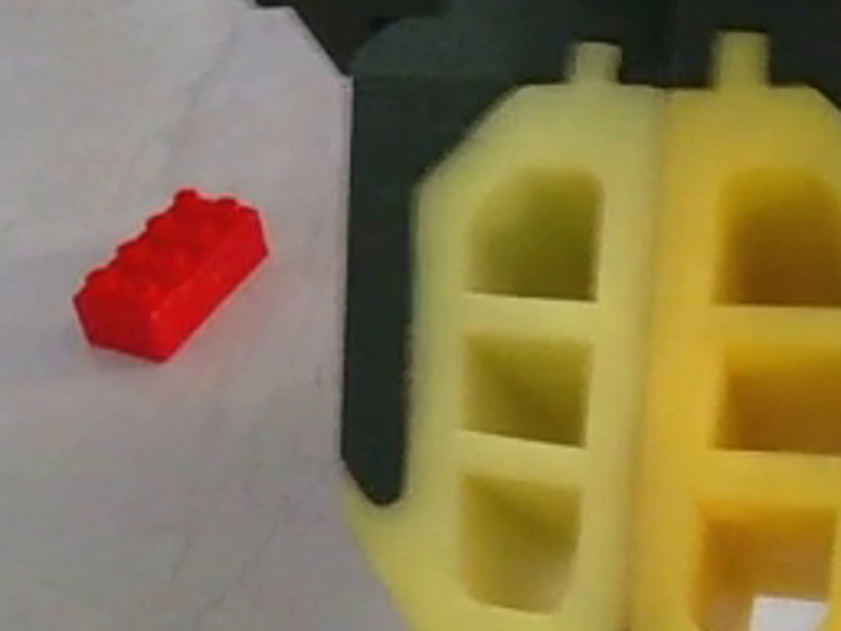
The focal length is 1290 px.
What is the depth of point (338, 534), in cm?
35.1
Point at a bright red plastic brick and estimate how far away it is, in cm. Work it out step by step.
Location: (168, 279)
Endpoints: (101, 344), (243, 203)
Span in pixels = √((243 − 101)² + (344 − 203)²) = 200 px
Real span ≈ 6.7 cm
Distance = focal length × real span / span in pixels = 1290 × 6.7 / 200 = 43.2 cm
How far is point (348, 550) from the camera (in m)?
0.347
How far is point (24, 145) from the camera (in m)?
0.519
